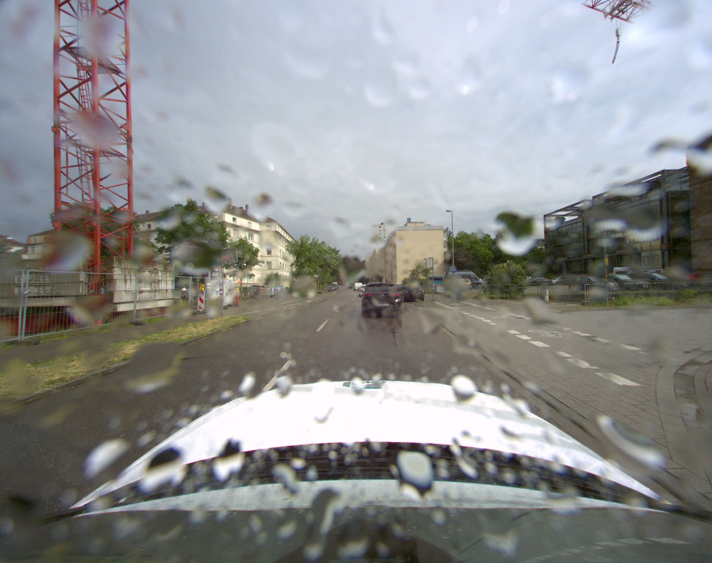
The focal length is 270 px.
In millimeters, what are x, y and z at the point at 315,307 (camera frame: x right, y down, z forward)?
(-2934, 1775, 17185)

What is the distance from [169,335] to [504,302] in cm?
1721

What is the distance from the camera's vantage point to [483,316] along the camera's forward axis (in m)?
10.7

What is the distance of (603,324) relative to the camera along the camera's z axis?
8207 millimetres

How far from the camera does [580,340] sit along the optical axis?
20.1 feet

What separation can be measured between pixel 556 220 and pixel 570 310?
65.8 meters

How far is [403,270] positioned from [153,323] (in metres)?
61.0

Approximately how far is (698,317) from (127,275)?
887 inches

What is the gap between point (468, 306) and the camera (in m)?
15.4

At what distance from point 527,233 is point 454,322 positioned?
249ft

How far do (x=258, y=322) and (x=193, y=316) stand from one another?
15.2 feet

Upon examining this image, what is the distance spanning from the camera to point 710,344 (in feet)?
18.6

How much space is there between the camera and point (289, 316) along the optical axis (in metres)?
12.5

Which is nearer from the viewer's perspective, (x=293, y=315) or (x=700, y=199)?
(x=293, y=315)

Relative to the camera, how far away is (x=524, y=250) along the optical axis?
6315cm

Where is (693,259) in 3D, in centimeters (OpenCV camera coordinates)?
(4560, -280, 3659)

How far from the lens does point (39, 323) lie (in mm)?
12387

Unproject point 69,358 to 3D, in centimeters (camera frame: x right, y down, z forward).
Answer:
(-606, 162, 553)

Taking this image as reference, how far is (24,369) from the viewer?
15.8 ft

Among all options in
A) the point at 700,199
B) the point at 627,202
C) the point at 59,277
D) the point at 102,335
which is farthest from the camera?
the point at 627,202

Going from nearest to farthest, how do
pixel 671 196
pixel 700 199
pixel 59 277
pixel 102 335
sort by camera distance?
pixel 102 335 → pixel 59 277 → pixel 700 199 → pixel 671 196

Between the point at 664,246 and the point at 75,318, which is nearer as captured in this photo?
the point at 75,318

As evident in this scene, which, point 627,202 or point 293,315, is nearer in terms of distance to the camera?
point 293,315
